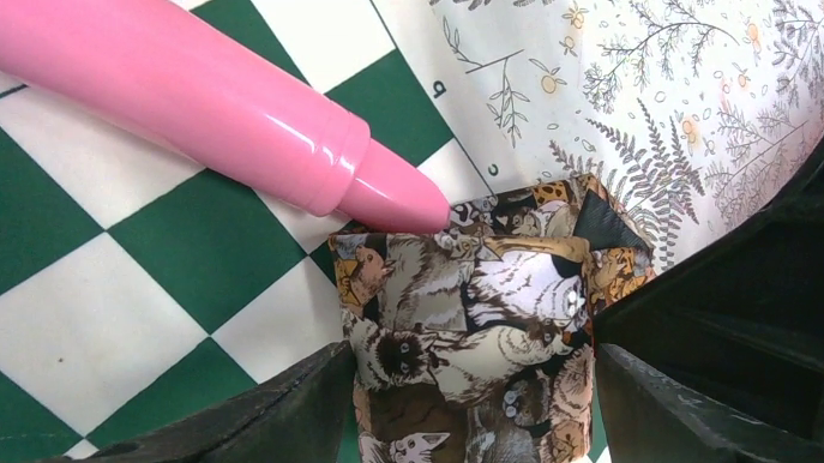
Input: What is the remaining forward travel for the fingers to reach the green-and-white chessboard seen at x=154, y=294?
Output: 0.006 metres
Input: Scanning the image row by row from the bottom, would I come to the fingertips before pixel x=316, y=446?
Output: no
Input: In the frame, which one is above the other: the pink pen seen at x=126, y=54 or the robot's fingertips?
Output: the pink pen seen at x=126, y=54
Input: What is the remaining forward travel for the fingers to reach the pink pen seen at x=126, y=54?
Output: 0.030 metres
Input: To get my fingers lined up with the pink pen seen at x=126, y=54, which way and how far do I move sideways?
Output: left 0.076 metres
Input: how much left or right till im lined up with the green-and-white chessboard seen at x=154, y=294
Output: left 0.085 metres
